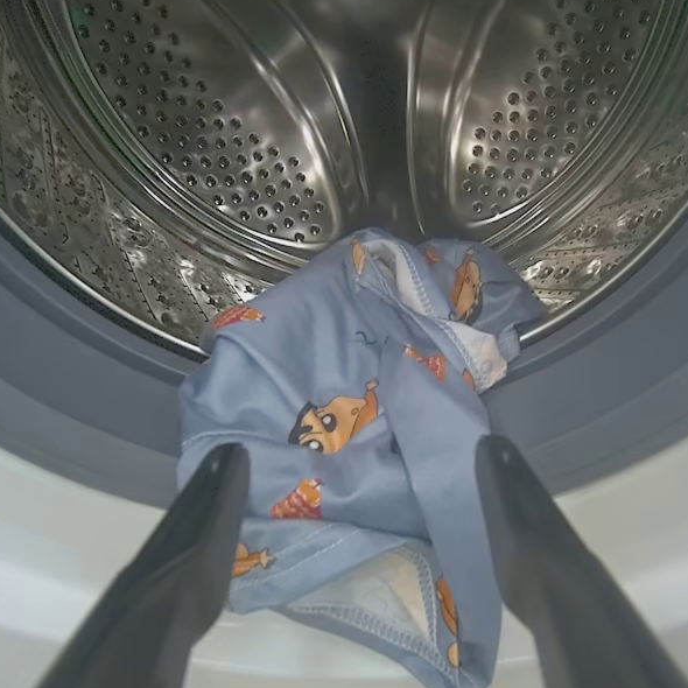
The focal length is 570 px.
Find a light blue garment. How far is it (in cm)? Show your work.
Location: (350, 362)
Edges: (324, 629), (378, 229)
Size in pixels = √((378 − 324)² + (629 − 229)²) = 404 px
Actual size ≈ 16.7 cm
Depth = focal length × actual size / size in pixels = 570 × 16.7 / 404 = 23.6 cm
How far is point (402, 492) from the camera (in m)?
0.193
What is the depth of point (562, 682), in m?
0.065
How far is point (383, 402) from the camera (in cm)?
20.3
